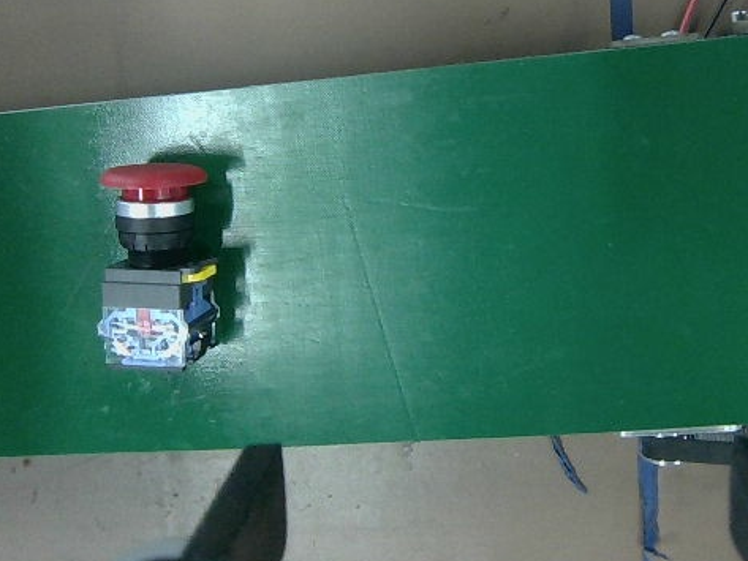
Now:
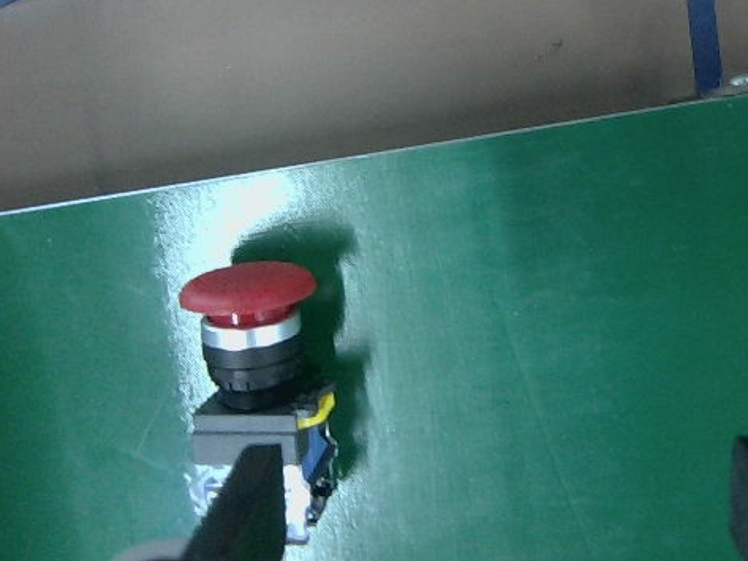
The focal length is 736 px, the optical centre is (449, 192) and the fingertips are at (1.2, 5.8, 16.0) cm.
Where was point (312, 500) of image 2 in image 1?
[191, 339]
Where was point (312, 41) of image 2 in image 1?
out of view
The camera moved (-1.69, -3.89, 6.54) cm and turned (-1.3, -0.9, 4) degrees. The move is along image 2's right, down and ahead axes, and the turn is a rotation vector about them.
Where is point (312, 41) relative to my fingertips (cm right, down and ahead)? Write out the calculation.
In image 1: out of view, so can't triangulate
Depth ≈ 30.0 cm
Right of the camera = (x - centre x) · depth / focal length = (312 - 449) · 30.0 / 736 = -5.6 cm
Down from the camera = (y - centre y) · depth / focal length = (41 - 192) · 30.0 / 736 = -6.2 cm
From the fingertips = (right, down, depth) - fingertips = (-5.6, -6.2, 30.0) - (1.2, 5.8, 16.0) = (-6.8, -12.0, 14.0) cm
Would closing now pinch that exact spot? no
